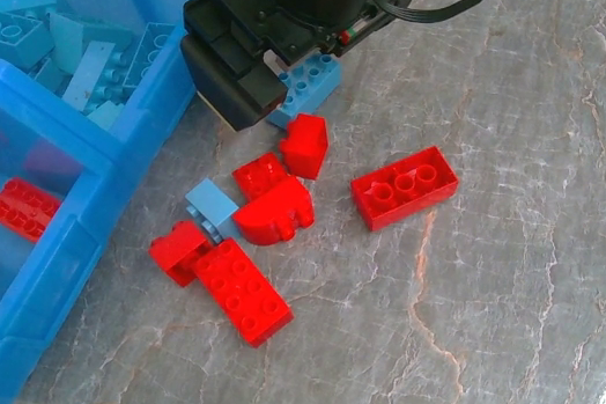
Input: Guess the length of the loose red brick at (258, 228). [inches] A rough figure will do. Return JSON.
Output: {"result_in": 2}
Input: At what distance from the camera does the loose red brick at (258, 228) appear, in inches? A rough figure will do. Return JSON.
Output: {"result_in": 11}
